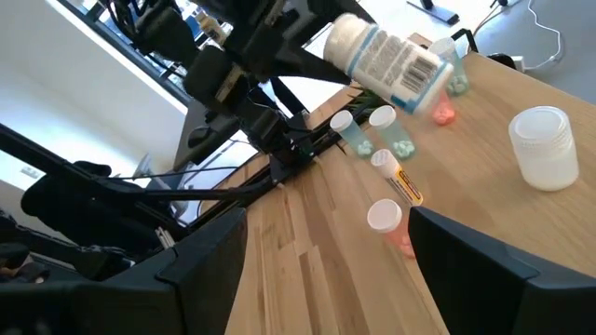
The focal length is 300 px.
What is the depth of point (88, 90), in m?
3.104
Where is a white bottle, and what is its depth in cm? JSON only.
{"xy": [384, 60], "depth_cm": 22.4}
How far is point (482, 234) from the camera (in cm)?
8.1
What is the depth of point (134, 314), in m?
0.046
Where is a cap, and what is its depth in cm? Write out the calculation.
Position in the image: (384, 217)
Endpoints: (372, 228), (397, 203)
Size in the image = sqrt((397 - 372)^2 + (228 - 203)^2) = 35 px
True size: about 2.7 cm
Distance = focal length * true size / size in the image = 300 * 2.7 / 35 = 23.1 cm
